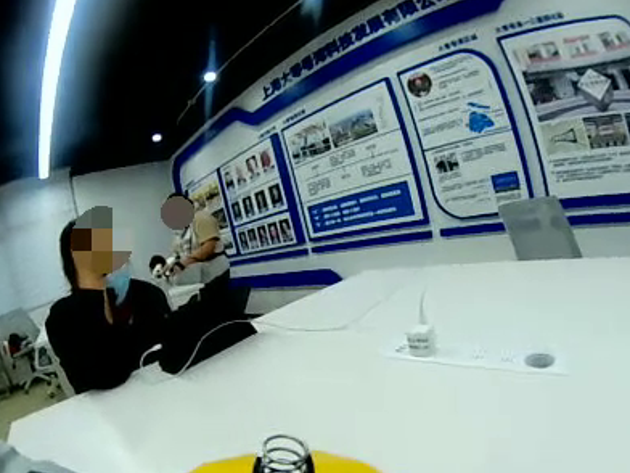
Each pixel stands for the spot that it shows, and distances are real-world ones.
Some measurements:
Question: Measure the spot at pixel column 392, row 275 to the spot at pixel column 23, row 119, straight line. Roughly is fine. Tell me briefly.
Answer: I get 375 centimetres.

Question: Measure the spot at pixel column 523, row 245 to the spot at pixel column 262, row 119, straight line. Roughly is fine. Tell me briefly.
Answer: I get 264 centimetres.

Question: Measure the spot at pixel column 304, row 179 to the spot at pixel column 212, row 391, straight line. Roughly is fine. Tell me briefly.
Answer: I get 260 centimetres.

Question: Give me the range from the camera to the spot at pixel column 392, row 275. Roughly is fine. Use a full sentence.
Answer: The camera is 104 centimetres from the spot at pixel column 392, row 275.

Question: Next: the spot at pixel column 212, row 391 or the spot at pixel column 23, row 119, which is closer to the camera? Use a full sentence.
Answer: The spot at pixel column 212, row 391 is nearer the lens.

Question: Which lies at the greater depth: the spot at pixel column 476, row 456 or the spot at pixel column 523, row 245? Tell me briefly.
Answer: I think the spot at pixel column 523, row 245.

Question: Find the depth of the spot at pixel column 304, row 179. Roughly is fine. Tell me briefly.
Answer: 295 centimetres, roughly.

